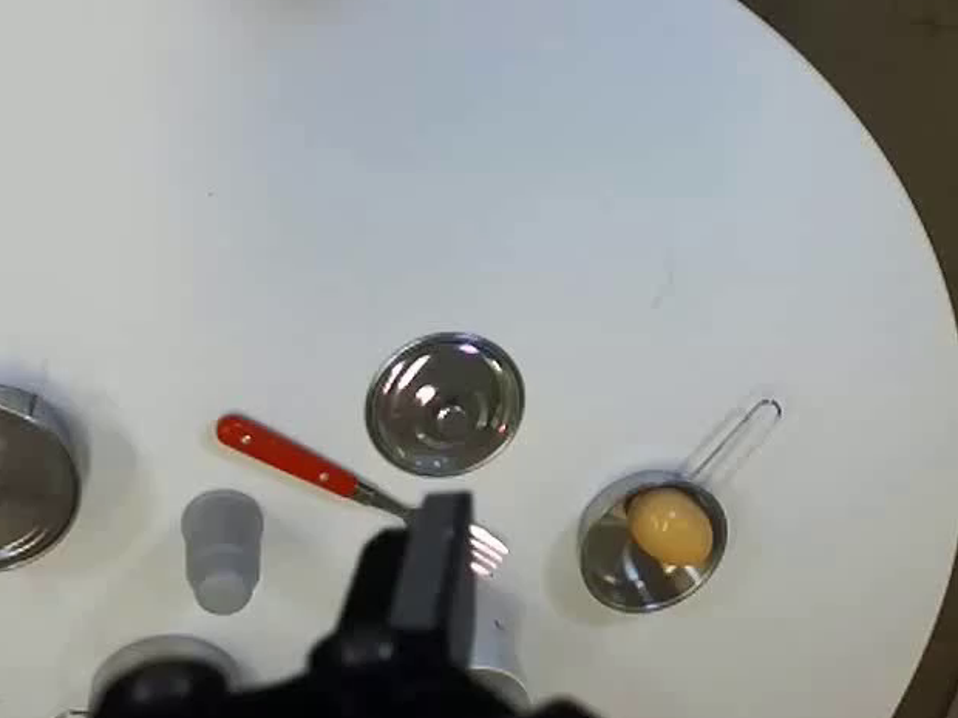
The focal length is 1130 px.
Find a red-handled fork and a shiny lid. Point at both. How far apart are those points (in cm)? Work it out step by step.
Red-handled fork: pixel (244, 436), depth ≈ 62.9 cm
Shiny lid: pixel (444, 402), depth ≈ 64.5 cm
Offset in the image plane ≈ 11.0 cm
Depth offset = 64.5 − 62.9 = 1.6 cm
Total distance = √(offset in the image plane² + depth offset²) = √(11.0² + 1.6²) = 11.1 cm
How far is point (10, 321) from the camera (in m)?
0.577
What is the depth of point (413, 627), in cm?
12.1
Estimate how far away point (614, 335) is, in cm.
66.4
